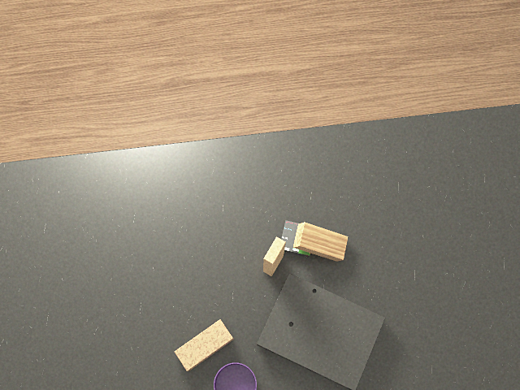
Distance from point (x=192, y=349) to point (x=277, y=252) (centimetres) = 21.6
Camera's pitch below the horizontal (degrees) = 74
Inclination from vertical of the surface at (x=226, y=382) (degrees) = 90
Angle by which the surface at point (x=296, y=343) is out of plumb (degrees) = 90
